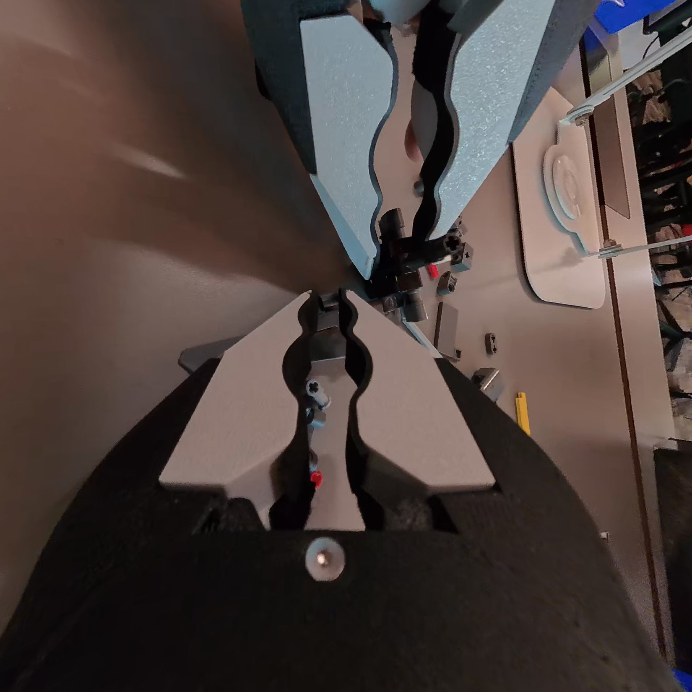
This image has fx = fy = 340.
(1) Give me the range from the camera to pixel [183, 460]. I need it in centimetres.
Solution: 6.7
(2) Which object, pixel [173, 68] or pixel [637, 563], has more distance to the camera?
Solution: pixel [637, 563]
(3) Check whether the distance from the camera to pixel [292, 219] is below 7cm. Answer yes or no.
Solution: no
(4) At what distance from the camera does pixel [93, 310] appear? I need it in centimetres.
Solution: 10.7
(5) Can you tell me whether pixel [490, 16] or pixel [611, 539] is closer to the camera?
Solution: pixel [490, 16]
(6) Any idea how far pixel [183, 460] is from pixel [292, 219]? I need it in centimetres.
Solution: 12.1
